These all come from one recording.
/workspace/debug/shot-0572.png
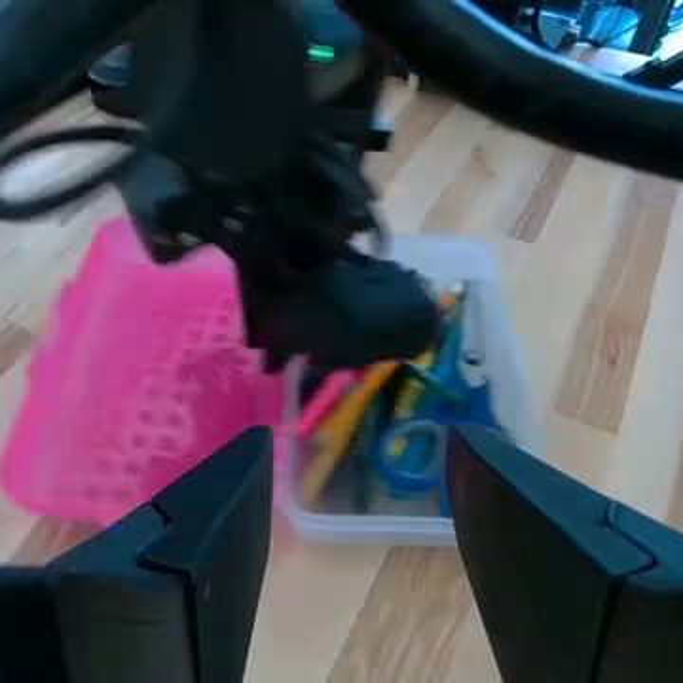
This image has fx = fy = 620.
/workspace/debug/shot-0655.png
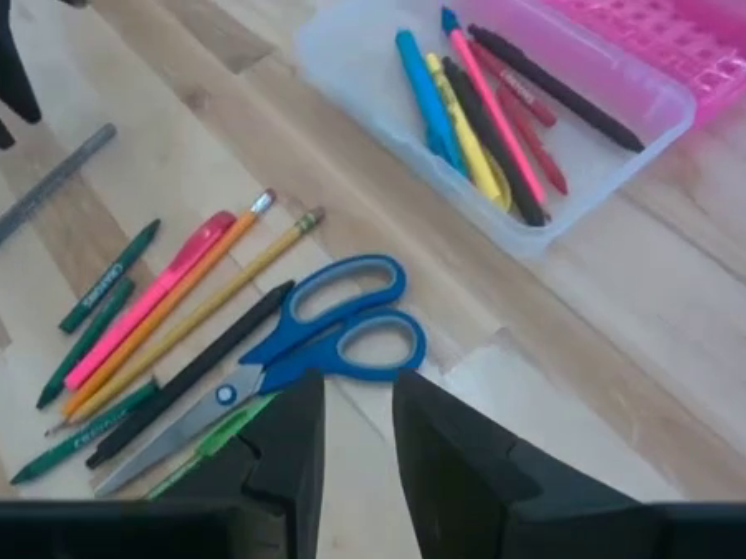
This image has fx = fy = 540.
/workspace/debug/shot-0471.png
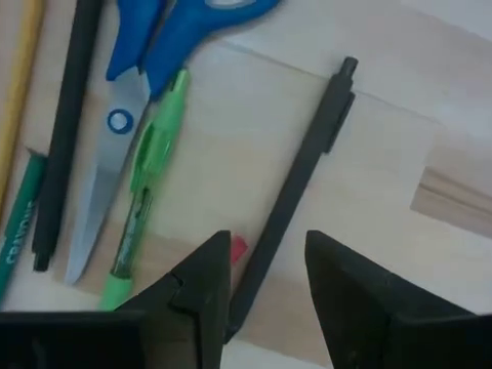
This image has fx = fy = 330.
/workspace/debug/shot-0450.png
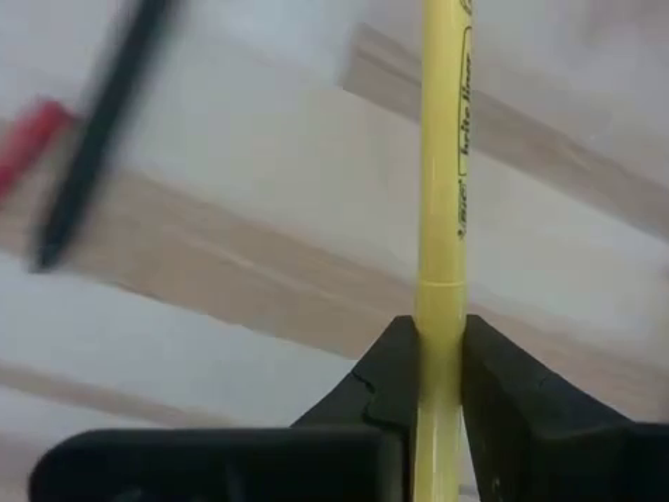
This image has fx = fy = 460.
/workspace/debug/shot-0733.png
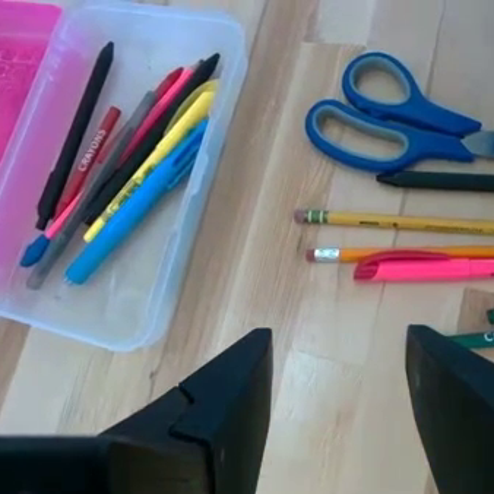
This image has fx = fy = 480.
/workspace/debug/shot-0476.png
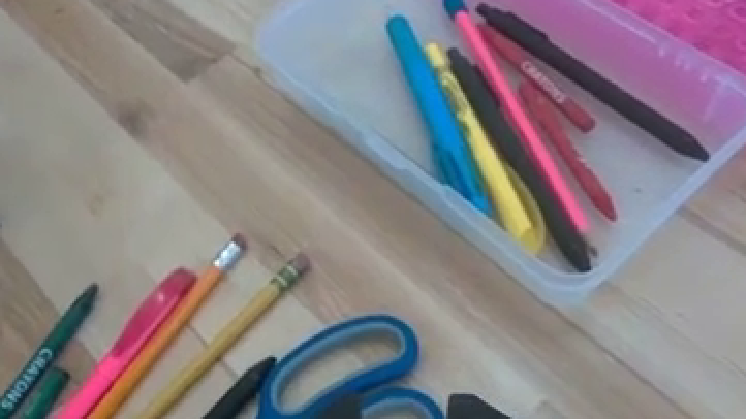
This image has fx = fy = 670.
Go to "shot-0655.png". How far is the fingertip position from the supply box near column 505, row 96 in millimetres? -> 301
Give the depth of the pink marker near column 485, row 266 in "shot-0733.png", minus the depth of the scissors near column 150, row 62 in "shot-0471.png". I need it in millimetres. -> 112
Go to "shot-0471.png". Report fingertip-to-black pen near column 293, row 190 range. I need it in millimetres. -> 52
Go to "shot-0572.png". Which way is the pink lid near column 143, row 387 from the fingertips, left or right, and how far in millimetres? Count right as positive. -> -113
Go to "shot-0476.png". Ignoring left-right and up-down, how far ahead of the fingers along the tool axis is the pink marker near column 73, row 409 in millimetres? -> 161
